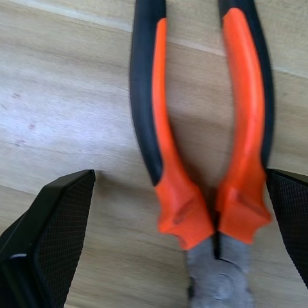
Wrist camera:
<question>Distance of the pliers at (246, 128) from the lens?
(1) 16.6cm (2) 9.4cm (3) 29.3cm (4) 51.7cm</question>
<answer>2</answer>
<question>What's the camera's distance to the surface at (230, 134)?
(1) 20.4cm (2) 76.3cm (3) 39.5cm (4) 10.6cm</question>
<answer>4</answer>
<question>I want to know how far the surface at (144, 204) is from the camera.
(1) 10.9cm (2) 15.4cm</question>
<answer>1</answer>
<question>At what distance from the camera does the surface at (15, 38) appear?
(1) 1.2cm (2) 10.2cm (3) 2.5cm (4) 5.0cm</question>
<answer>2</answer>
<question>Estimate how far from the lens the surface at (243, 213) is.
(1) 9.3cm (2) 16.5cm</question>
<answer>1</answer>
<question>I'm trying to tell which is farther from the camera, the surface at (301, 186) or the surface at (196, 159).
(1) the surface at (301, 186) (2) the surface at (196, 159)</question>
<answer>2</answer>
